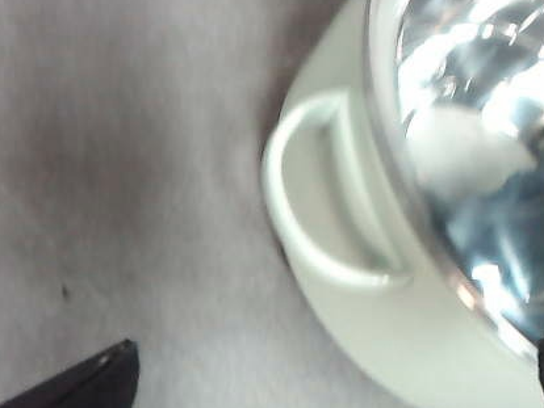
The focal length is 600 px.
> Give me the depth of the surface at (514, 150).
35.9 centimetres
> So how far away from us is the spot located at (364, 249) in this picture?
20.2 centimetres
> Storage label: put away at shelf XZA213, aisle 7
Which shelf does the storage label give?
Shelf XZA213
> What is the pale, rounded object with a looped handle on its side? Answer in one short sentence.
It is a pot.
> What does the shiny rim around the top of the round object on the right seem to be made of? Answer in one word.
Metal
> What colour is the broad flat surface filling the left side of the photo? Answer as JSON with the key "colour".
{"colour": "grey"}
